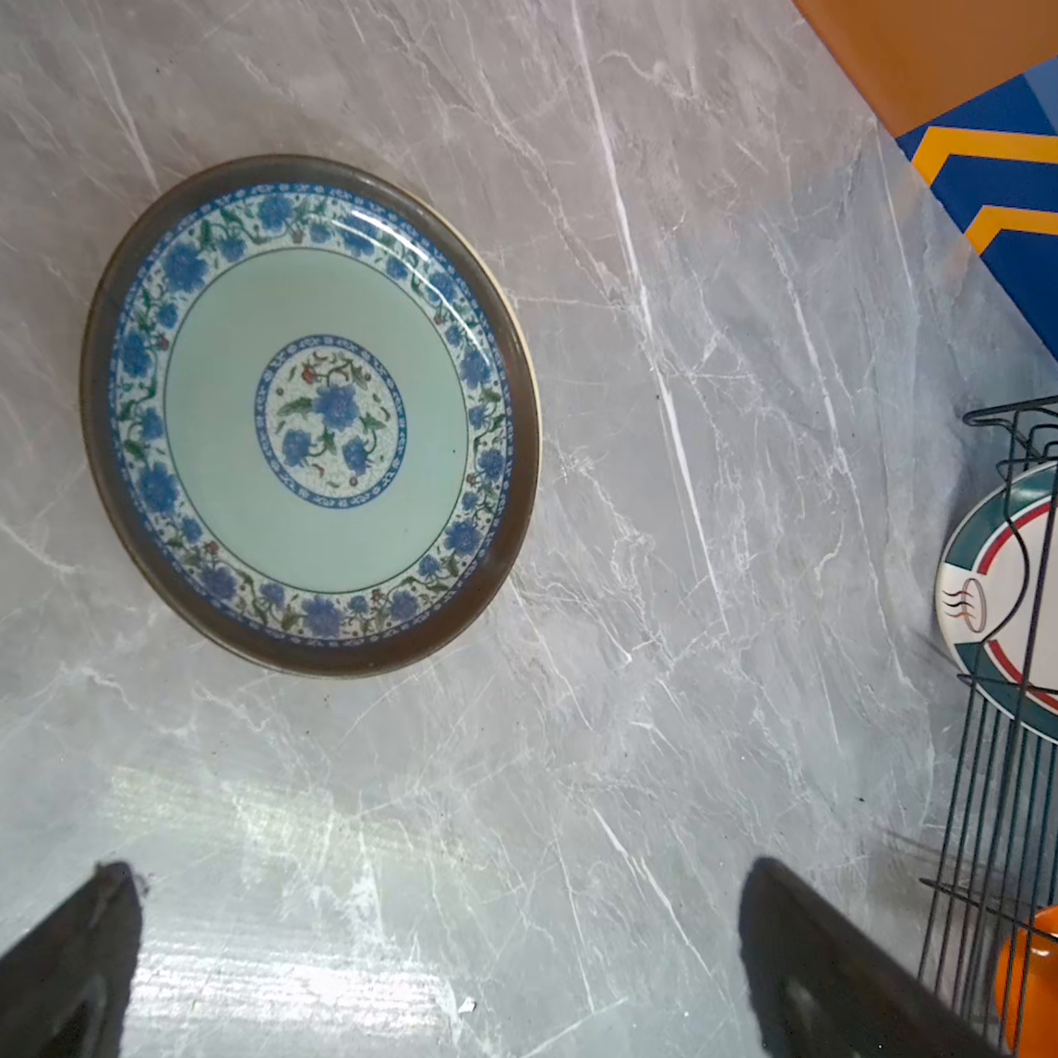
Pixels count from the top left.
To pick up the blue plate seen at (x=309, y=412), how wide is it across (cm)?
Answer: roughly 15.2 cm
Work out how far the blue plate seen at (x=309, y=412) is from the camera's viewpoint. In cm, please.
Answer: About 20.5 cm.
